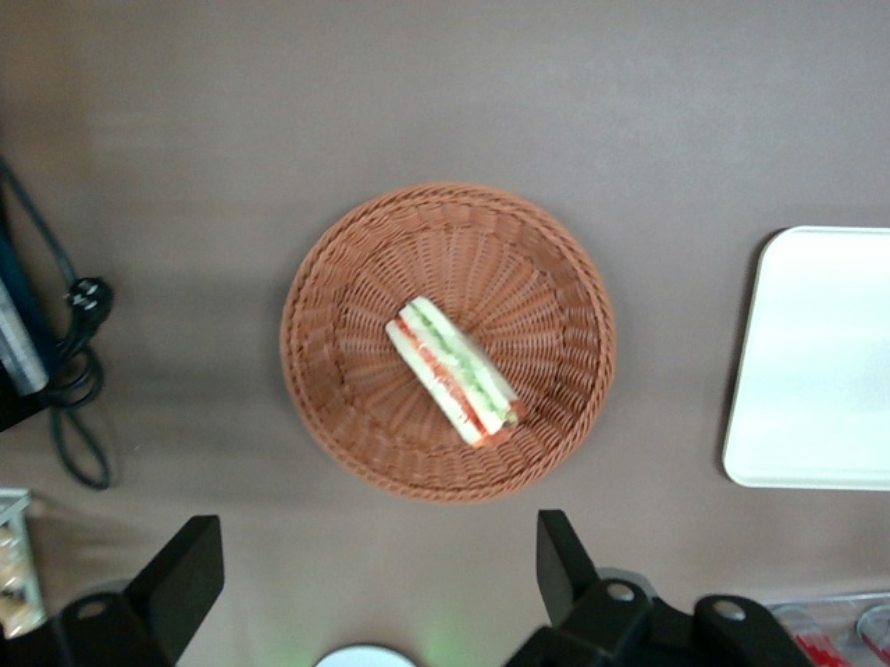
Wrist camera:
side shift to align with the basket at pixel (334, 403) (cm) = 9 to the left
the sandwich offset from fingertips along pointing direction (cm) = 28
the sandwich left-right relation to gripper = right
gripper advance needed to reach the basket (cm) = 35
